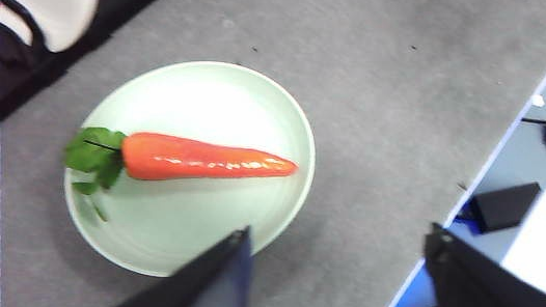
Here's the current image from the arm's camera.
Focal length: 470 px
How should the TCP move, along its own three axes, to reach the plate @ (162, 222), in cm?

left: 14.6 / down: 12.4 / forward: 22.6

